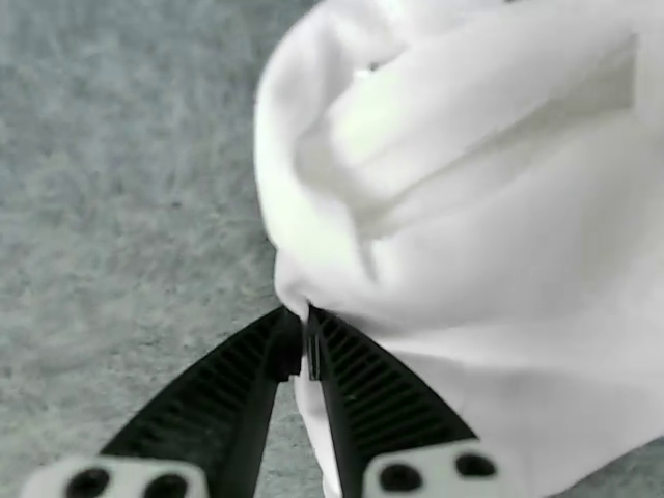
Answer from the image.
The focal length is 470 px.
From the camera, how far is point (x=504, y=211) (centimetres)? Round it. 11
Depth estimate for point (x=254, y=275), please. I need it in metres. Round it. 0.12
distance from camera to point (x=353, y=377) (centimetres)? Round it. 10
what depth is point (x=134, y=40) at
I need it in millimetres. 90
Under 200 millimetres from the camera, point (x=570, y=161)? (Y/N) Y
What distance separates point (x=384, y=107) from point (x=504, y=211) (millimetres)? 36
